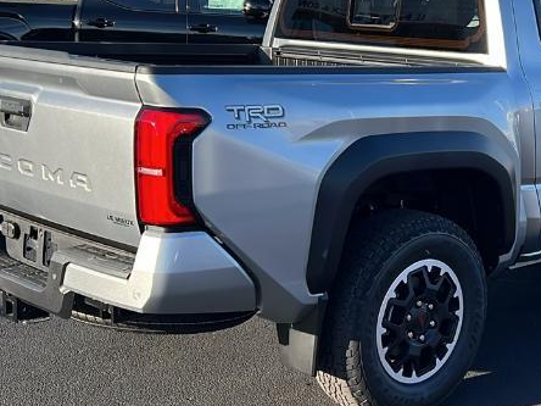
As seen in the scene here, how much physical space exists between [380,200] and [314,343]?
761 millimetres

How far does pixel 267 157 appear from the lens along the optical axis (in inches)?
136

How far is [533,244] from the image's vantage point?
4471 millimetres

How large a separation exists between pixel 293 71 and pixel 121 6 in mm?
8989

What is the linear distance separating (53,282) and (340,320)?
3.41 feet

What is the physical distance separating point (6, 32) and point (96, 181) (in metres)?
9.28

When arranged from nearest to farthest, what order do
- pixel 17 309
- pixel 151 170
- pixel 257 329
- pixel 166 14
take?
pixel 151 170, pixel 17 309, pixel 257 329, pixel 166 14

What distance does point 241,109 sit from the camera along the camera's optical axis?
11.2ft

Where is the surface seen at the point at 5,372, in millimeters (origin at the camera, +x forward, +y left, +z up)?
(4609, 1143, -735)

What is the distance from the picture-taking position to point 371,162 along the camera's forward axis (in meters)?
3.72

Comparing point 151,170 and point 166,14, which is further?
point 166,14

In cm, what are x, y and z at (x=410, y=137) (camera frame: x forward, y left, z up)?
(387, -54, 25)

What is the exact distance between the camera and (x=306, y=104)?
140 inches

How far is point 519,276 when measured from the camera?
6.11 m

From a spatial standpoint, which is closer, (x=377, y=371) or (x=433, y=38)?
(x=377, y=371)

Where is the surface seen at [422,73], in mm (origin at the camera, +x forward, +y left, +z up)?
(3974, -600, 512)

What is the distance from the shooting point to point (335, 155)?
12.0 feet

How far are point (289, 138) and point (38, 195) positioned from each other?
99 centimetres

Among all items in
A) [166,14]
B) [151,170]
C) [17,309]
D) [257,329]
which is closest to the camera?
[151,170]

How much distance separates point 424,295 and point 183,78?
1.40 metres

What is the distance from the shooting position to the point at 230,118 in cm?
338

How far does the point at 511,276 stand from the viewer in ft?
20.0

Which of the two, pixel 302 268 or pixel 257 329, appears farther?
pixel 257 329
